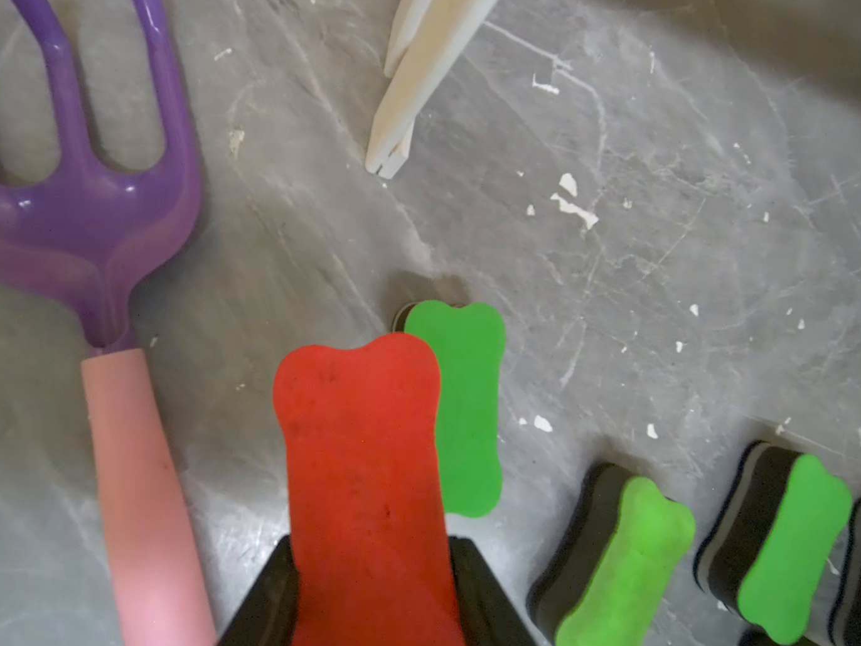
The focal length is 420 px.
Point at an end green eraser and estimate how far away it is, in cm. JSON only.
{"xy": [761, 560], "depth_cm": 17.4}
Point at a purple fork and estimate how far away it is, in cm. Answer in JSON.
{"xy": [70, 238], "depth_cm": 13.1}
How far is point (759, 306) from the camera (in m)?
0.202
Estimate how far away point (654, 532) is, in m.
0.162
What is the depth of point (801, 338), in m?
0.207
